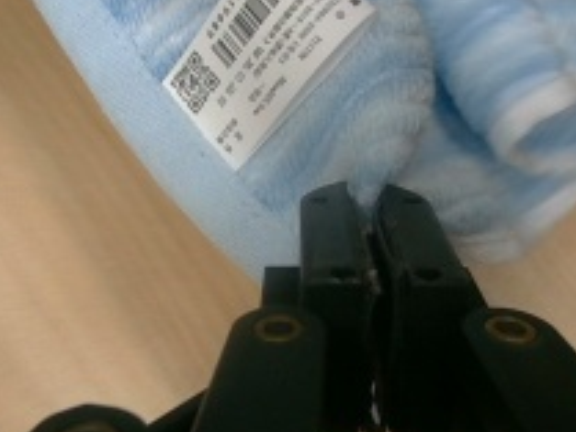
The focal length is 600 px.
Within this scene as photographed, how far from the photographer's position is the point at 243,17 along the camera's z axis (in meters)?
0.115

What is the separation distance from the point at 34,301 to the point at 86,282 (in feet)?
0.060

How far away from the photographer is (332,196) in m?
0.113

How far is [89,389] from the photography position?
0.656 ft

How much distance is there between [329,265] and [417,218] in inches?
0.88

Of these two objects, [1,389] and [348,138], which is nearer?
[348,138]

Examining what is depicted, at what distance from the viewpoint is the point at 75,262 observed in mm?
207

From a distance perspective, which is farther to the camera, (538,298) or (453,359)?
(538,298)

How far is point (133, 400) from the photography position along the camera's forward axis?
0.200 m

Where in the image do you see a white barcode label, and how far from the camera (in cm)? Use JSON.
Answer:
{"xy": [268, 34], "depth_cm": 11.5}

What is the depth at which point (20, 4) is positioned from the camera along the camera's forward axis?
0.223 m

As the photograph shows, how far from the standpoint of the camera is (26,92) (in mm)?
217

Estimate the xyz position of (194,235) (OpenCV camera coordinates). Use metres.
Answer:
(-0.033, 0.007, 0.211)

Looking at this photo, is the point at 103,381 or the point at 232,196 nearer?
the point at 232,196

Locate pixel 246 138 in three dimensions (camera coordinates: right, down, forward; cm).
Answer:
(-0.8, -1.6, 12.3)

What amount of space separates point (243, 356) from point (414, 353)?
0.081ft

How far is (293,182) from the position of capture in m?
0.125

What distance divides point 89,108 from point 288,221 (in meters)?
0.121
